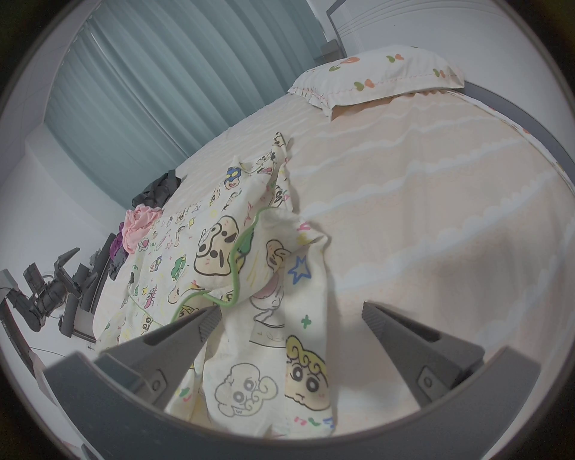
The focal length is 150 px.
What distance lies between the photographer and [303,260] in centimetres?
11.8

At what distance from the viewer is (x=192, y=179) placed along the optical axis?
1.665ft

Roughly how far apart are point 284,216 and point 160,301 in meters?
0.23

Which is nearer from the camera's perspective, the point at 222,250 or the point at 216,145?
the point at 222,250

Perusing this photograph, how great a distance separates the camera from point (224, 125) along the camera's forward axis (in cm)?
119.3

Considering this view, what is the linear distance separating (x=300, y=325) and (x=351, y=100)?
363 mm

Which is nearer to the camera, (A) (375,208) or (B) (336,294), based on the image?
(B) (336,294)

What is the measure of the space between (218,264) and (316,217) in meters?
0.10

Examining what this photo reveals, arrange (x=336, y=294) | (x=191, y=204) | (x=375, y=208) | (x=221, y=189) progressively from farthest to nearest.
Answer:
(x=191, y=204) → (x=221, y=189) → (x=375, y=208) → (x=336, y=294)

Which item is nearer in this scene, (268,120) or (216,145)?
(268,120)

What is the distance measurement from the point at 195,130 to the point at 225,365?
1722 millimetres

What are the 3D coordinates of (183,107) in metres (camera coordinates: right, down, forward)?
(-0.932, -1.096, 0.983)

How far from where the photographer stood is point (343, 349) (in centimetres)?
7.5

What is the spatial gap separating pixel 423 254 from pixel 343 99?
12.03 inches

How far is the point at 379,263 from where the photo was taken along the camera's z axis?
0.310 ft

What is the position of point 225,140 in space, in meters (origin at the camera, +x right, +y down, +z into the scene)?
(-0.316, -0.455, 0.684)

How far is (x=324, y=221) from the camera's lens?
0.14m

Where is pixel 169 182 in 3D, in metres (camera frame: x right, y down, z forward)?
(-0.511, -0.204, 0.552)

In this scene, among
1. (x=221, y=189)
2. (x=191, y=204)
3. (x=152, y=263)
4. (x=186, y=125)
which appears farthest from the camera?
(x=186, y=125)

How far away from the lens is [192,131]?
3.866ft

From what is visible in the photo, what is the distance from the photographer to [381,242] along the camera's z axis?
0.336 feet

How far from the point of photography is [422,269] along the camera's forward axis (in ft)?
0.25

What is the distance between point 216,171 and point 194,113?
127.2cm
